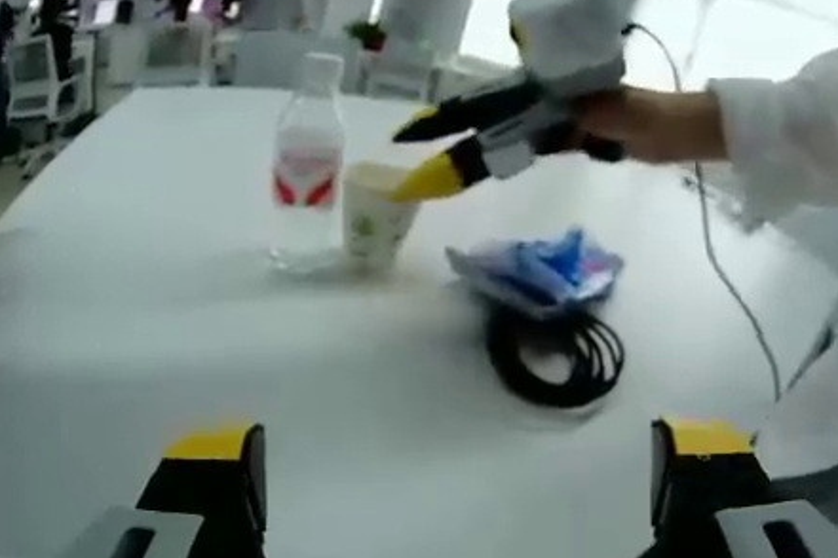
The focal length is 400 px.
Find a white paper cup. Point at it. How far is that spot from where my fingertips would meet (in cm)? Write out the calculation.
Where the fingertips would meet: at (436, 411), depth ~ 12.4 cm
White paper cup: at (379, 221), depth ~ 32.9 cm
Ahead = object depth - fingertip depth = 32.9 - 12.4 = 20.5 cm
Right of the fingertips ~ -5.1 cm
Down from the fingertips ~ -7.9 cm
Total distance = sqrt(ahead**2 + right**2 + down**2) = sqrt(20.5**2 + (-5.1)**2 + (-7.9)**2) = 22.6 cm
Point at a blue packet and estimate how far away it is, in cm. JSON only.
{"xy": [544, 281], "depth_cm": 30.8}
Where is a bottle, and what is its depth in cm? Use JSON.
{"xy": [306, 158], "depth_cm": 27.5}
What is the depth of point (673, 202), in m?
1.00
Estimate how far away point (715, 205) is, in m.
1.22
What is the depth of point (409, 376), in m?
0.26
